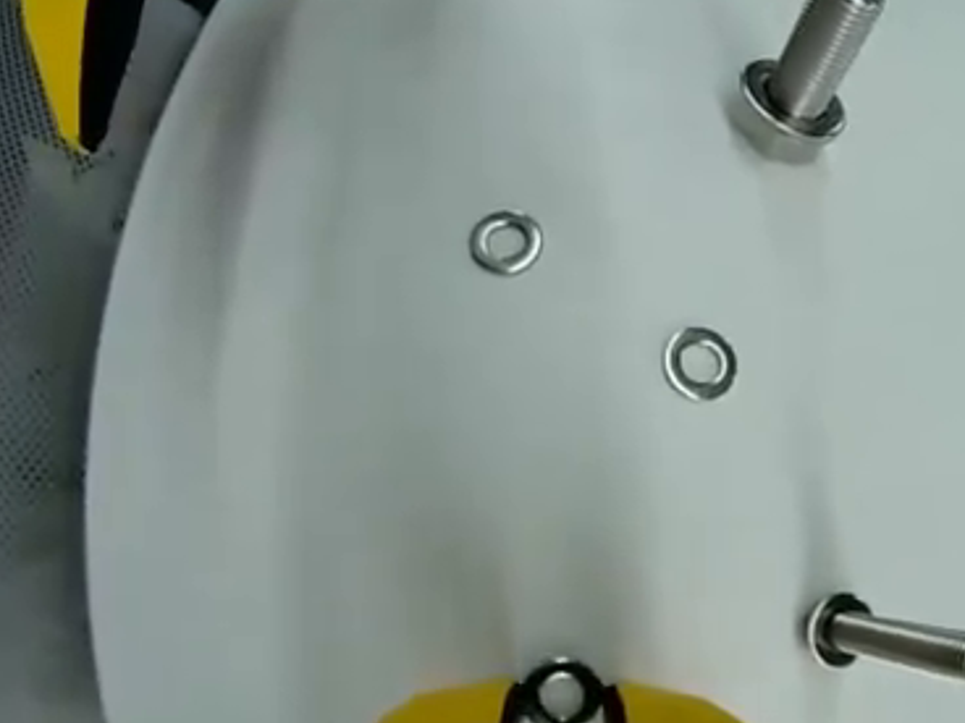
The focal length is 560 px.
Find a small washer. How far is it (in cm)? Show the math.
Position in the image: (504, 263)
Opposite edges: (470, 242), (541, 242)
Apparent size = 541 - 470 = 71 px
True size ≈ 1.9 cm
Depth = focal length × true size / apparent size = 560 × 1.9 / 71 = 15.0 cm
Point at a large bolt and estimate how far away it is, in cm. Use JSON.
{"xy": [790, 116], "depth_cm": 13.5}
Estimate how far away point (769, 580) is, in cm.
12.8
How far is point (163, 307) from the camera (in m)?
0.144
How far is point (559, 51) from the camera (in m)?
0.160
